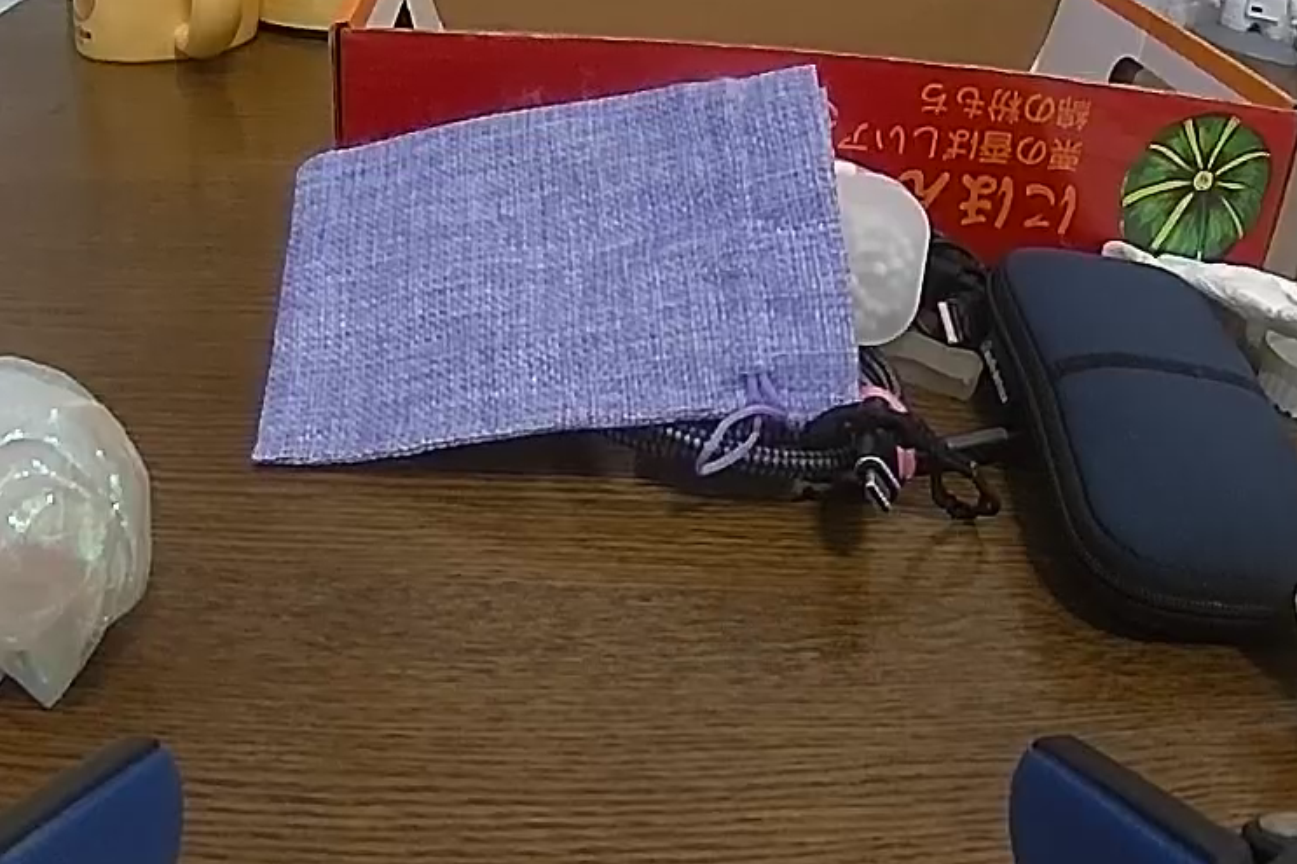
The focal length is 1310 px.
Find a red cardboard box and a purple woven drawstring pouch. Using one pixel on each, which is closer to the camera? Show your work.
Red cardboard box: at (1020, 140), depth ≈ 40.2 cm
Purple woven drawstring pouch: at (641, 259), depth ≈ 30.7 cm
Compare the depths: 30.7 < 40.2
Closer to the camera: purple woven drawstring pouch
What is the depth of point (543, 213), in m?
0.321
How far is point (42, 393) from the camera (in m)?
0.219
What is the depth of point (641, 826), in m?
0.217
